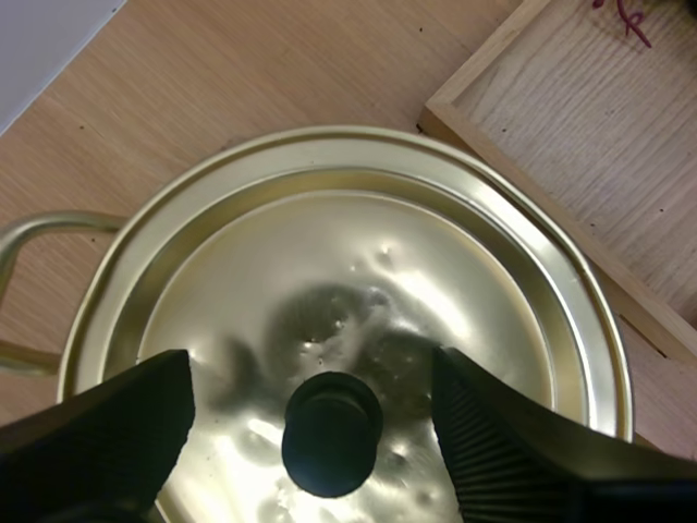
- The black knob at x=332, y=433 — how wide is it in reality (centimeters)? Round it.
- 2 centimeters
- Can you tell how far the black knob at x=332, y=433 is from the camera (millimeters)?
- 99 millimeters
